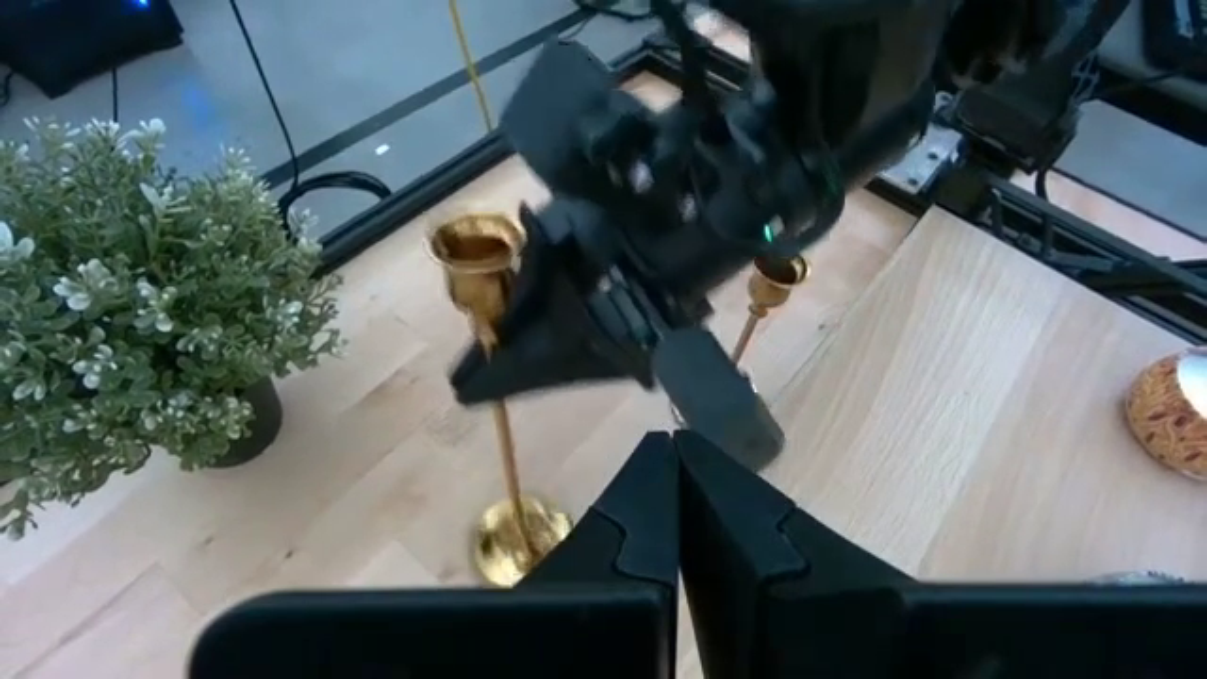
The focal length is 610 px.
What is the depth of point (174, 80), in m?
2.008
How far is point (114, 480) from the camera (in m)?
0.391
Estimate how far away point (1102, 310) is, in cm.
35.1
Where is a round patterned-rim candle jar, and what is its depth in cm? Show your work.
Location: (1166, 397)
Edges: (1166, 359), (1166, 464)
Apparent size = 464 - 359 = 105 px
Actual size ≈ 5.1 cm
Distance from the camera = focal length × actual size / apparent size = 610 × 5.1 / 105 = 29.6 cm
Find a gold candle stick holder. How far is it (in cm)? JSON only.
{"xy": [530, 538], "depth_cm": 39.0}
